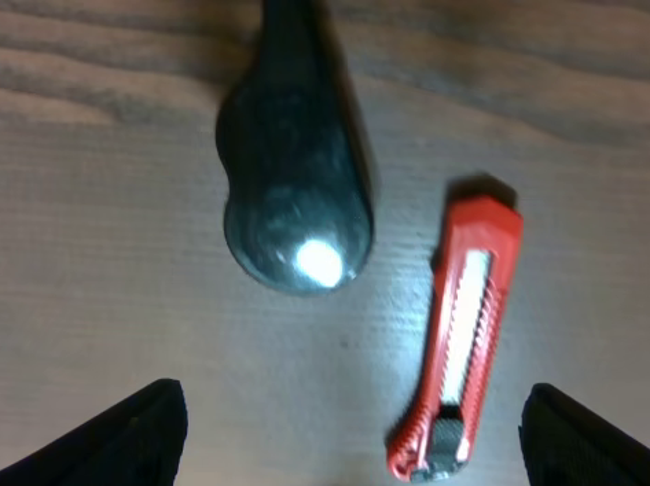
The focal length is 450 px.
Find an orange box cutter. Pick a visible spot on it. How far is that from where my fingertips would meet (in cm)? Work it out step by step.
Where the fingertips would meet: at (346, 406), depth ≈ 9.5 cm
Orange box cutter: at (434, 438), depth ≈ 19.5 cm
Forward = object depth − fingertip depth = 19.5 − 9.5 = 10.0 cm
Right of the fingertips ≈ 3.8 cm
Down from the fingertips ≈ 5.0 cm
Total distance = √(forward² + right² + down²) = √(10.0² + 3.8² + 5.0²) = 11.8 cm
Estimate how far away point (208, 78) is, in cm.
13.0
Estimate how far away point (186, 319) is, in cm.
17.7
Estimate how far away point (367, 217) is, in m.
0.135
